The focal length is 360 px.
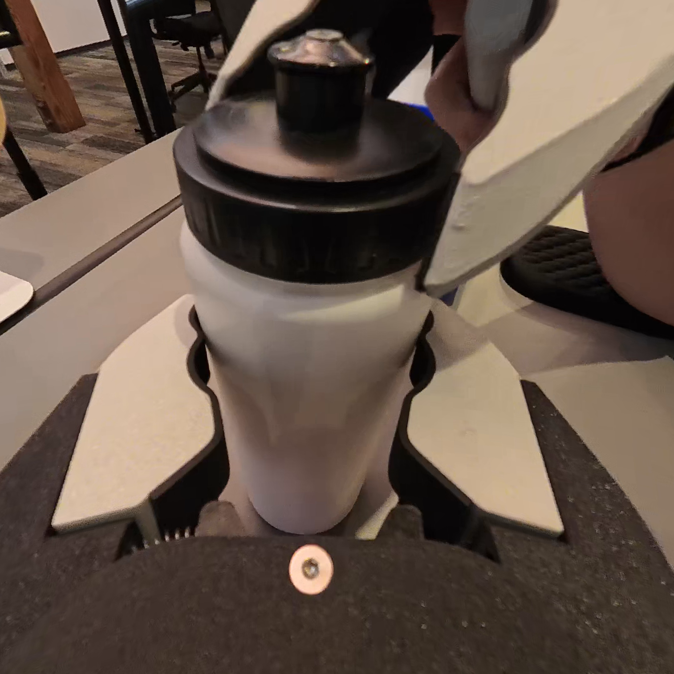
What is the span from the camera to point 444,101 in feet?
0.462

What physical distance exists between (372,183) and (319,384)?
50mm

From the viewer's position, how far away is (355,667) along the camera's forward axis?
0.143 ft

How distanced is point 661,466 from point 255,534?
0.875ft

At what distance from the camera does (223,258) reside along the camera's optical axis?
7.1 cm

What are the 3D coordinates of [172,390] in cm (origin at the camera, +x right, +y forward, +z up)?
(-3.9, 8.1, -1.2)

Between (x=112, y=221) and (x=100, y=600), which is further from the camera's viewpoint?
(x=112, y=221)

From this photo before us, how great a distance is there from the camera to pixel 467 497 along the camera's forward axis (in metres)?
0.066

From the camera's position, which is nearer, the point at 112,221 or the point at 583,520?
the point at 583,520

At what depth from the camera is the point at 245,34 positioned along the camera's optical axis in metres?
0.091

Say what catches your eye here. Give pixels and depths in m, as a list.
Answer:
- white bottle (313,390): 0.094 m

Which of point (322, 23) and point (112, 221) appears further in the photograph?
point (112, 221)

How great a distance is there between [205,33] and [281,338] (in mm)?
3226

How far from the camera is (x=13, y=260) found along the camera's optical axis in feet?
1.153

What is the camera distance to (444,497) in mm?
68

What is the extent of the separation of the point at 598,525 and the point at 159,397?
0.283 feet

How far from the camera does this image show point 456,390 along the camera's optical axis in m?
0.088

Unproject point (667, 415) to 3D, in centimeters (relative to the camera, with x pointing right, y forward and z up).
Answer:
(23.9, 28.4, -5.6)
